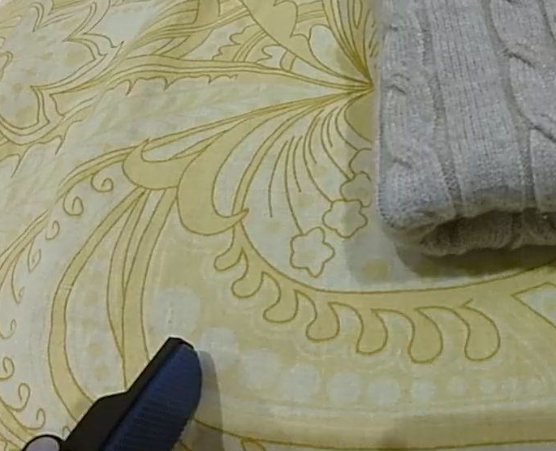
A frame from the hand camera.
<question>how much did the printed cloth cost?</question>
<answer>i can't tell what it cost just from the photo.</answer>
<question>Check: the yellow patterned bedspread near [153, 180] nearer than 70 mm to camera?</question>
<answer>No</answer>
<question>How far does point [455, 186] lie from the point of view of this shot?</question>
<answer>About 90 mm</answer>
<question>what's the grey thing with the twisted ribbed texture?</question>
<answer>it's a folded piece of cable-knit fabric, maybe a sweater or something similar.</answer>
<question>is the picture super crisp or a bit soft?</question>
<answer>a bit soft and grainy</answer>
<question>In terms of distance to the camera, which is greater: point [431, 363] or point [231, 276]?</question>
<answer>Point [231, 276]</answer>
